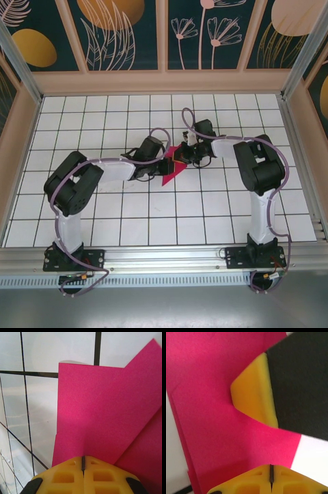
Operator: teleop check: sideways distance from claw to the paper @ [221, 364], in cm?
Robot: Approximately 3.3cm left.
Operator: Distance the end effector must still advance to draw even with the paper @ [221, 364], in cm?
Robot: Approximately 3.8cm.
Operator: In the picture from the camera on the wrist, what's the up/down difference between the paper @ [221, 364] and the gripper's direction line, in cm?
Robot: Estimate: 5.5cm up.
